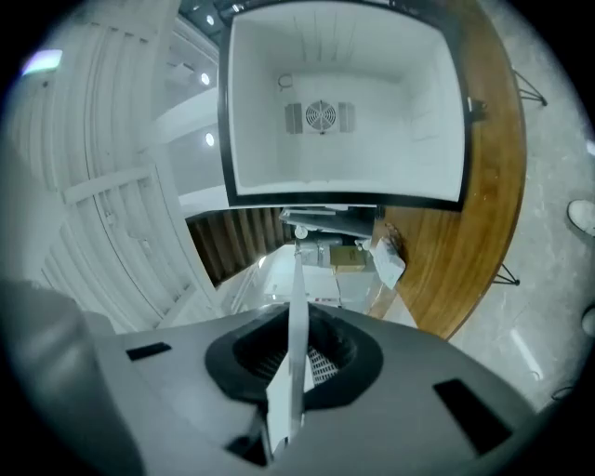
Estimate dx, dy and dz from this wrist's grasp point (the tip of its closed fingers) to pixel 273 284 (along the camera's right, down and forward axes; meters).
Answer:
(-0.627, 1.281, 3.760)

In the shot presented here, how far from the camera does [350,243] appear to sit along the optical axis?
7.158 feet

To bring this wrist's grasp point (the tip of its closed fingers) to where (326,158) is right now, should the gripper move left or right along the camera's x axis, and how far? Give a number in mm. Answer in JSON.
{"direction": "right", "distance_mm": 94}

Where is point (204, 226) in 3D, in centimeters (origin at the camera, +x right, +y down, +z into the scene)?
(-140.0, -16.6, 194.6)

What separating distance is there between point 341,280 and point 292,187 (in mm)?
3863

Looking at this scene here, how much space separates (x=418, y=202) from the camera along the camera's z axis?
189 mm

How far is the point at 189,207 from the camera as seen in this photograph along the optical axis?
4.721ft

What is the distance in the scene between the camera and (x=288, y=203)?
0.22m

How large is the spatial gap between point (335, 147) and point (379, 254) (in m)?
0.43

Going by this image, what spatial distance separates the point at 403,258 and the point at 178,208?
2.12 metres

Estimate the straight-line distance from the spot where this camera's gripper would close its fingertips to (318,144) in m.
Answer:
0.40

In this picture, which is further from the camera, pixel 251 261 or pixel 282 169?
pixel 251 261

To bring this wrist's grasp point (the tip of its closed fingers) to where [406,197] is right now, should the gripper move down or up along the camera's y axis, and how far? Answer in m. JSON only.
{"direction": "up", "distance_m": 0.118}

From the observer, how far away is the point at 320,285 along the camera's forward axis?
3.72 m

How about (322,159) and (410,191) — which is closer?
(410,191)

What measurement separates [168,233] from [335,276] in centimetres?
398.1

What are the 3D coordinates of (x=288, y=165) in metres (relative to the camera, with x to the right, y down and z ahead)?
(-0.022, -0.211, 0.384)

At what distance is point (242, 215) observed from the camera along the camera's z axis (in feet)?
7.85

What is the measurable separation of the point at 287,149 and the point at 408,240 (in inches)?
19.53

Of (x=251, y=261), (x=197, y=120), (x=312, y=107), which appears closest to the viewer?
(x=312, y=107)

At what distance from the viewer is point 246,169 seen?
0.23 m

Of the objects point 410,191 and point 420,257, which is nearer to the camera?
point 410,191

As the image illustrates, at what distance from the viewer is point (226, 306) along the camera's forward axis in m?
2.46

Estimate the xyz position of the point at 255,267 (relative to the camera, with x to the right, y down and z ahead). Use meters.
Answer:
(-1.116, 0.824, 3.720)

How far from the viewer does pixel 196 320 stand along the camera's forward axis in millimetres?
1820

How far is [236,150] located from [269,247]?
2.98 m

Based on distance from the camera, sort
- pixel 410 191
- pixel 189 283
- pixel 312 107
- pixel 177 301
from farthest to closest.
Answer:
pixel 189 283
pixel 177 301
pixel 312 107
pixel 410 191
